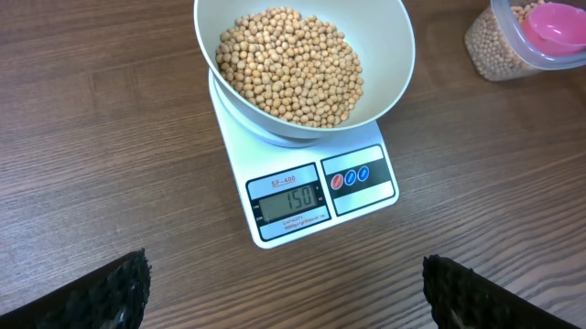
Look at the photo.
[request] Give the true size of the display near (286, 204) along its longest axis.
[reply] 5 centimetres
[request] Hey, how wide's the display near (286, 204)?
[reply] 2 centimetres
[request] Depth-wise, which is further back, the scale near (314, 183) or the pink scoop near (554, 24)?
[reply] The pink scoop
